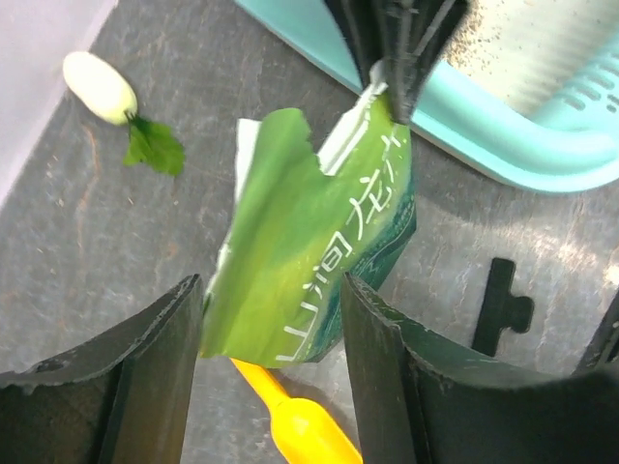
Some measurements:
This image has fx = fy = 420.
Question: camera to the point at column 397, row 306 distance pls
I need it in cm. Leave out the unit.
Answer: 45.5

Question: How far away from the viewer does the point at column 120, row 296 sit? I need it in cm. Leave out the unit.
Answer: 50.8

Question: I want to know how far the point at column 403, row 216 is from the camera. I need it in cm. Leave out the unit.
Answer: 34.4

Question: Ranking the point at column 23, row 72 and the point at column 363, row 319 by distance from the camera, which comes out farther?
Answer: point at column 23, row 72

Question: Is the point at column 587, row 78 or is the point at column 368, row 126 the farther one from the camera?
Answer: point at column 587, row 78

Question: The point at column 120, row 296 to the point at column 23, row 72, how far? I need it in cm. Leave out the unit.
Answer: 31.8

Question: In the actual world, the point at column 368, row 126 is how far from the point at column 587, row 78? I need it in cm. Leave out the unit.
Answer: 22.6

